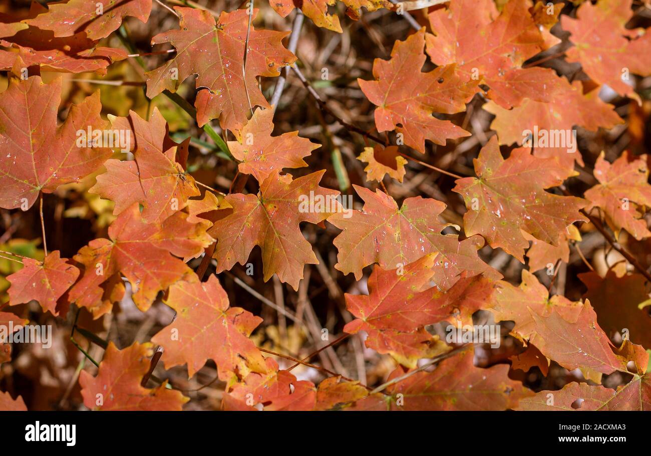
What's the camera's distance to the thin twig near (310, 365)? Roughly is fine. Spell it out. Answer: Three hundred two millimetres
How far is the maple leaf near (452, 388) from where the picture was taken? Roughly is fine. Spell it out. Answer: Two hundred eighty-two millimetres
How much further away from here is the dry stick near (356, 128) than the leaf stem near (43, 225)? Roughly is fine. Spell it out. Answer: Forty-nine millimetres
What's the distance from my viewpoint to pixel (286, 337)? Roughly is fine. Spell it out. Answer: Four hundred ninety-three millimetres
